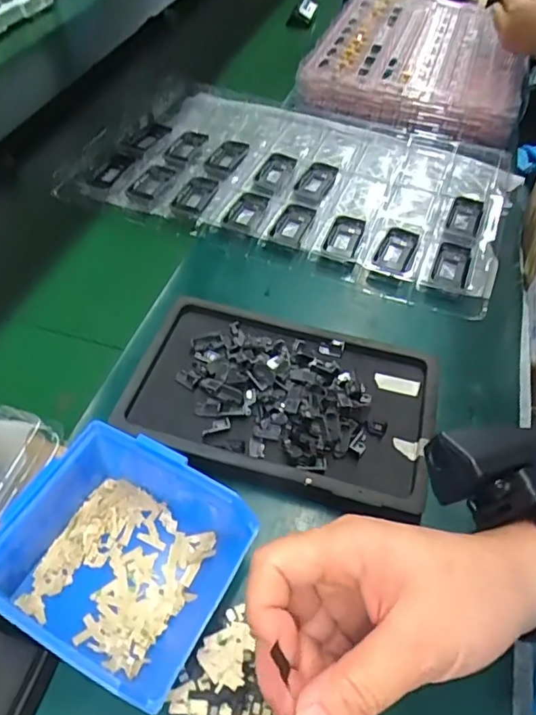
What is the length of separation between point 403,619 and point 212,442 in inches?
9.28

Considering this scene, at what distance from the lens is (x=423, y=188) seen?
67.5cm

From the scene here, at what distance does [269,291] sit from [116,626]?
0.33 m

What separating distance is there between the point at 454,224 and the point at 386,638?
0.54 meters

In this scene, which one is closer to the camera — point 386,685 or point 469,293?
point 386,685

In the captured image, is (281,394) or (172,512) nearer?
(172,512)

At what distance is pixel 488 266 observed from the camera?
0.58m

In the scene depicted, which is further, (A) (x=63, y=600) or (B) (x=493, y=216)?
(B) (x=493, y=216)

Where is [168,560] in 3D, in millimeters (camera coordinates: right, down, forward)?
(-69, 141, 368)

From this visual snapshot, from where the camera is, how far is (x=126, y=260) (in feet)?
1.98

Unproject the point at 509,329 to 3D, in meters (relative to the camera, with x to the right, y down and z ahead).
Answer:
(0.243, -0.028, 0.537)

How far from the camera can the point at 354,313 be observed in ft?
1.75

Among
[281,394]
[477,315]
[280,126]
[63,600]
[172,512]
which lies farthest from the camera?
[280,126]

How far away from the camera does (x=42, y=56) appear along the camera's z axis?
1.14m

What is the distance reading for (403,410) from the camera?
1.461 feet

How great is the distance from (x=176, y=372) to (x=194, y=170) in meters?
0.31

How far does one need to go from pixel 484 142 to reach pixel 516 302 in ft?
0.93

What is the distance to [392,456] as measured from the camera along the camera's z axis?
421mm

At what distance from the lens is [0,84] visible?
1000 millimetres

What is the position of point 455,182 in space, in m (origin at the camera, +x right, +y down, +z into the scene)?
(0.244, -0.227, 0.688)

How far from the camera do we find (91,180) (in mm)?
634

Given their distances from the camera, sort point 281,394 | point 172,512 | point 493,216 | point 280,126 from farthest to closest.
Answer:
point 280,126, point 493,216, point 281,394, point 172,512

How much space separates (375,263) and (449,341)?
119mm
